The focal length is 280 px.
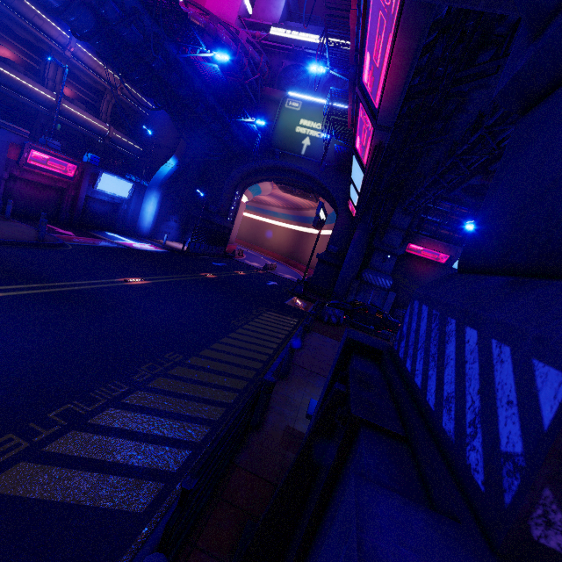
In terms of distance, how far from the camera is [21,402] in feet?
15.3

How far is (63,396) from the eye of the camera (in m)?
5.08

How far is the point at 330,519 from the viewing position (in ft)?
6.78

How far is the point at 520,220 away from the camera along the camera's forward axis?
243cm

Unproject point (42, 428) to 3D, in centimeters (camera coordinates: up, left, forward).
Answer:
(-228, 367, 433)

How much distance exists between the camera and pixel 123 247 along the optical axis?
2003 cm

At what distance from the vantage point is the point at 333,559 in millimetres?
1218

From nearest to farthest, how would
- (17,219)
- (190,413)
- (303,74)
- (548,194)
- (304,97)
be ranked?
1. (548,194)
2. (190,413)
3. (17,219)
4. (304,97)
5. (303,74)

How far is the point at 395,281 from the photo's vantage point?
2923 cm

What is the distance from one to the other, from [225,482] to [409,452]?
3367mm

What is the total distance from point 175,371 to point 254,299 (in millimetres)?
10716

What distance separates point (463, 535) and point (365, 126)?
11997 millimetres

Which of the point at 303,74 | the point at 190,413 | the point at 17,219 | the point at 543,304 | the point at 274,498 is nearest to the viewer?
the point at 543,304

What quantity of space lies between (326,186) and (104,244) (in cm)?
2179

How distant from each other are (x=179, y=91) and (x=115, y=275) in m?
14.4

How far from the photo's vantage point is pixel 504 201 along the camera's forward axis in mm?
2834

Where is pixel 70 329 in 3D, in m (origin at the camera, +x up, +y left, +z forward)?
(-1.27, 5.47, 7.30)

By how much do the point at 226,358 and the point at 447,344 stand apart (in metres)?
7.22

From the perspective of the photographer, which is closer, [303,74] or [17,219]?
[17,219]

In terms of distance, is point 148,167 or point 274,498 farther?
point 148,167

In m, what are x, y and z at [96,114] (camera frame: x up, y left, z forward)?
(15.65, 17.38, 26.42)

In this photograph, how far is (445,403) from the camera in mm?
2055

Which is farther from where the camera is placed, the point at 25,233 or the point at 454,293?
the point at 25,233
